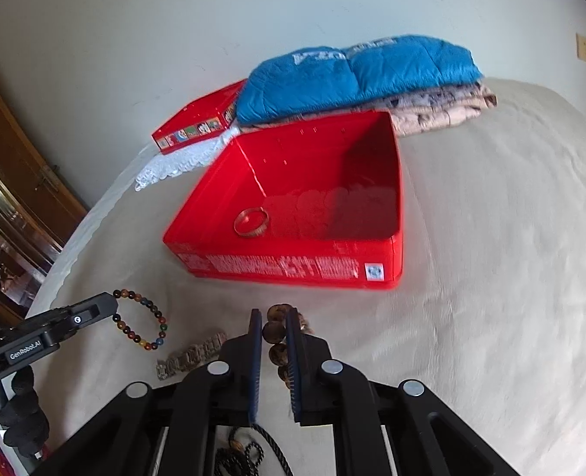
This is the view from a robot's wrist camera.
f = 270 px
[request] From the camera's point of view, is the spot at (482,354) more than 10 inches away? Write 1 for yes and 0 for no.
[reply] 0
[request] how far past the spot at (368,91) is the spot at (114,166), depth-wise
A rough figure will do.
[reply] 26 inches
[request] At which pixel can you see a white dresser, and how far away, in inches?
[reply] not in the image
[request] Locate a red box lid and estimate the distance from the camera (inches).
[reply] (198,117), 21 inches
